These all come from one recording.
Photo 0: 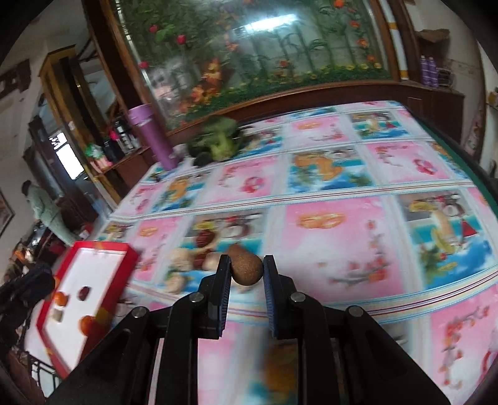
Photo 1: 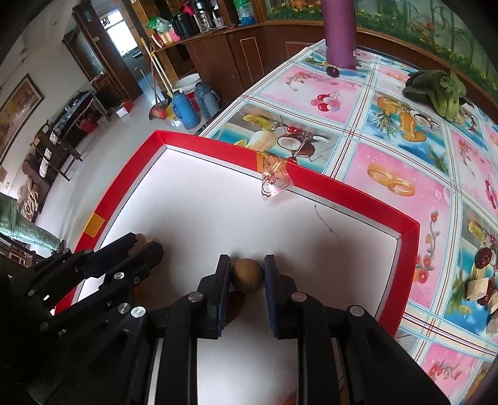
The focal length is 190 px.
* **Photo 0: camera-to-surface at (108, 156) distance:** 139.1 cm
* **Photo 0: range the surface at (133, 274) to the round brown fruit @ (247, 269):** 23.4 cm
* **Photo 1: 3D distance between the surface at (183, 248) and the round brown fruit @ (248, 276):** 6.4 cm
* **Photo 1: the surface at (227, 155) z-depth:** 16.3 cm
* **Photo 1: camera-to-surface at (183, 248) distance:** 14.8 cm
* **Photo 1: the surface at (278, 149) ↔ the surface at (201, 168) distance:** 8.0 cm
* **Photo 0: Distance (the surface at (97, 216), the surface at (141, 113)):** 362.9 cm
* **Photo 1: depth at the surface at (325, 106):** 20.6 cm
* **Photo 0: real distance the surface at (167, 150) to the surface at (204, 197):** 28.4 cm
